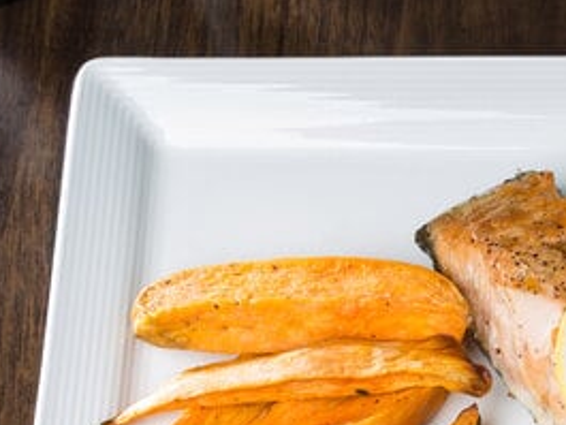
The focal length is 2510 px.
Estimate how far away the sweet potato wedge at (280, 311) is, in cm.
75.3
